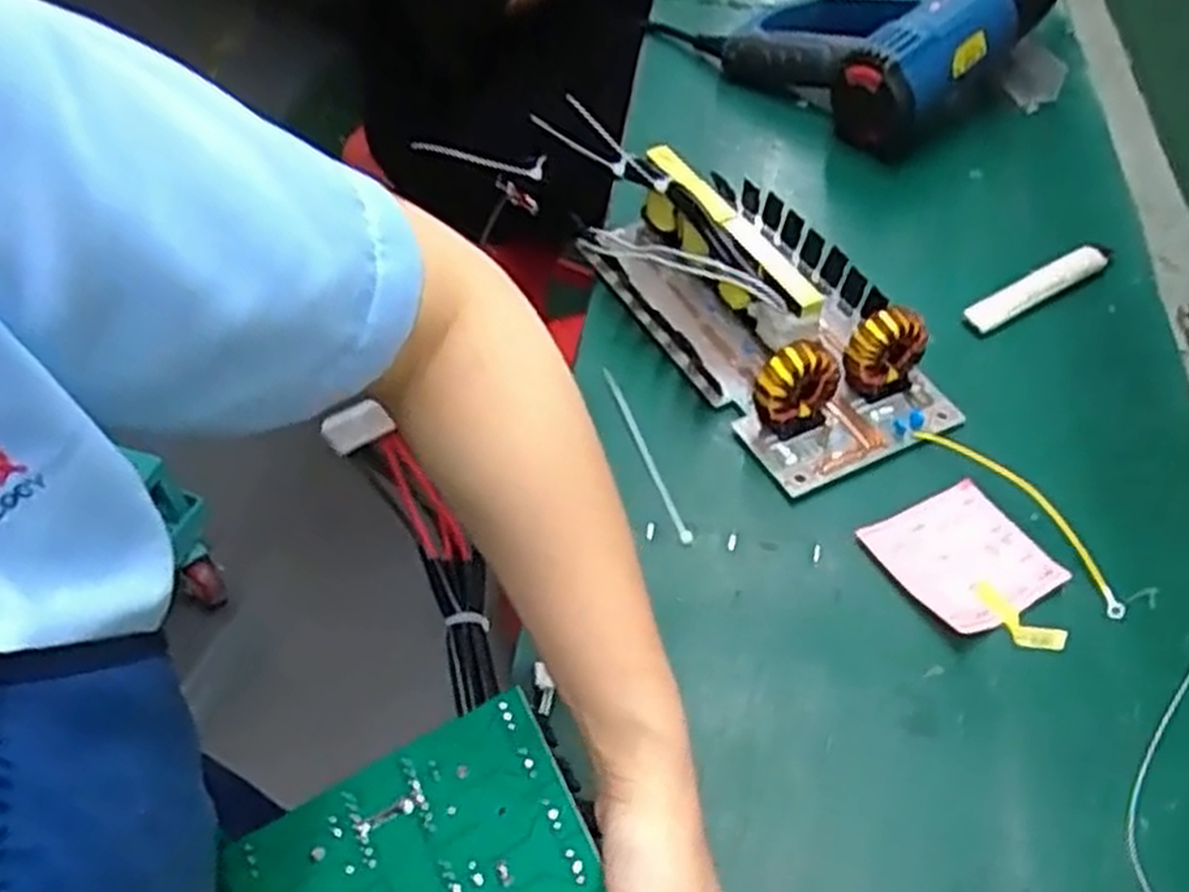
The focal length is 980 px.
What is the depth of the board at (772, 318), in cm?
61.8
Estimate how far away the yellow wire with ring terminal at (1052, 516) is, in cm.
55.1
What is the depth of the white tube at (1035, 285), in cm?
67.6
